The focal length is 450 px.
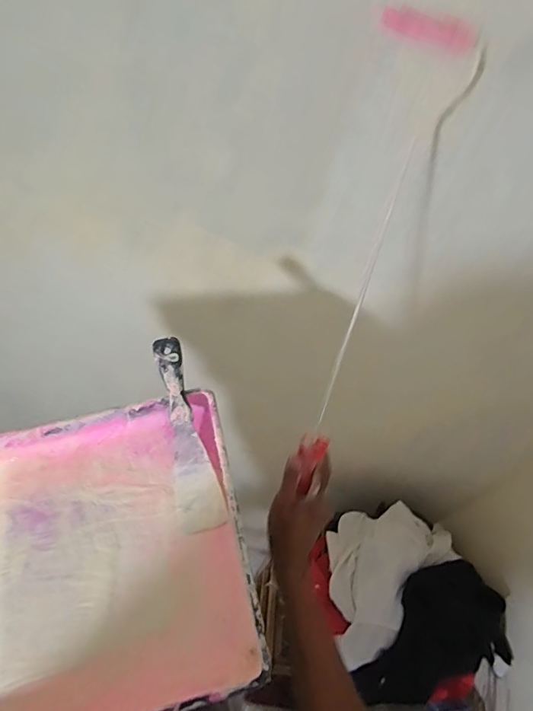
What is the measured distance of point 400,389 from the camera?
1.129m

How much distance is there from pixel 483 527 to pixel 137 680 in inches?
39.46

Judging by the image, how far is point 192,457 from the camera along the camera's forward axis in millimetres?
471

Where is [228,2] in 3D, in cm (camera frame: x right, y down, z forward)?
(-4.2, -39.2, 50.1)

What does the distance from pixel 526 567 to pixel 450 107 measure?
3.276 ft

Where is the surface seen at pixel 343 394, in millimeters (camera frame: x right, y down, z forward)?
(207, 105, 1207)

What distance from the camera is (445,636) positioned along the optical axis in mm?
1075

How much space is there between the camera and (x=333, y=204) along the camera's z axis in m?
0.645

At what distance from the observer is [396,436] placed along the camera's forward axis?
120.0cm

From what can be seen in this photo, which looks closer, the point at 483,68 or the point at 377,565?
the point at 483,68

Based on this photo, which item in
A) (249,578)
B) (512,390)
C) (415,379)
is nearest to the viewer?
(249,578)

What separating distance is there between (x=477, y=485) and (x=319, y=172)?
34.71 inches

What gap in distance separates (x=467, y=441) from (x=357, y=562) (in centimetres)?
39.3

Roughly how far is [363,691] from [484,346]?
83.9 centimetres

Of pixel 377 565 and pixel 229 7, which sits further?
pixel 377 565

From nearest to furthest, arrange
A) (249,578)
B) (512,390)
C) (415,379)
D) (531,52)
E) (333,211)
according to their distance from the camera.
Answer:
1. (249,578)
2. (531,52)
3. (333,211)
4. (512,390)
5. (415,379)

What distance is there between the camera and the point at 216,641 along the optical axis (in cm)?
40.0

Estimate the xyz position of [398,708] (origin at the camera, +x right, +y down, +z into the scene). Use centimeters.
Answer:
(31.3, 83.6, 106.9)

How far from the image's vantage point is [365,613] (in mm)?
1030

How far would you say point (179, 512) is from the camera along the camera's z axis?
45.5 cm

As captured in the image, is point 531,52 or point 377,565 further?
point 377,565

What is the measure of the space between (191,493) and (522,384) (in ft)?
2.605

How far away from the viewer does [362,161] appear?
0.592 metres
